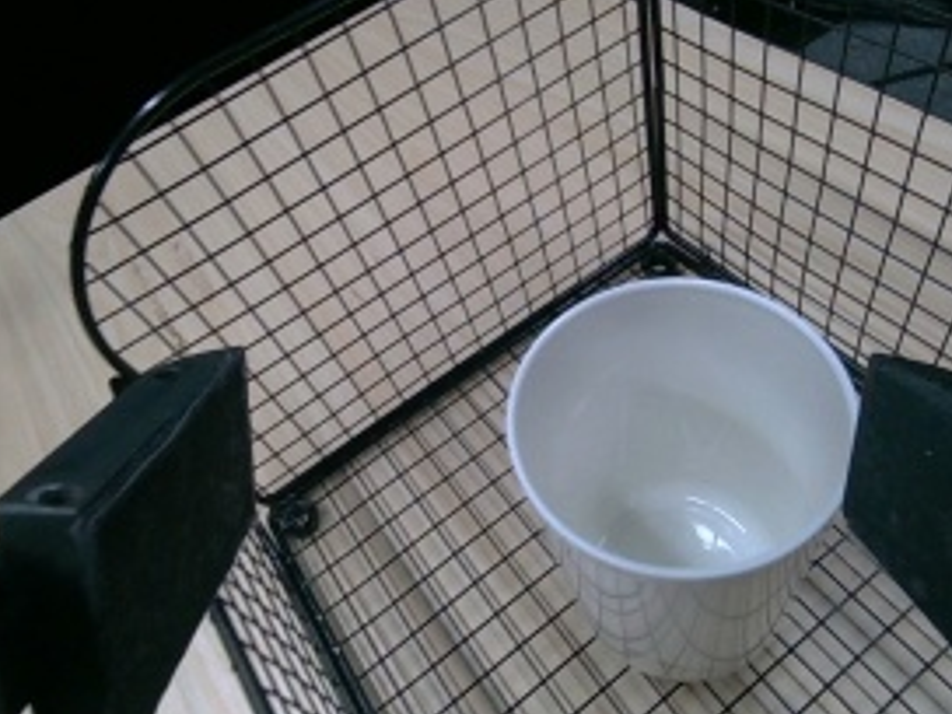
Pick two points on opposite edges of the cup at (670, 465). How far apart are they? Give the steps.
Actual size ≈ 7.0 cm
Edge pixels: (514, 379), (813, 545)
Size in pixels = √((813 − 514)² + (545 − 379)²) = 342 px
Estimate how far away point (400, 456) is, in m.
0.30
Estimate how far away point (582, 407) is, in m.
0.20
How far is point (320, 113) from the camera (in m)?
0.45
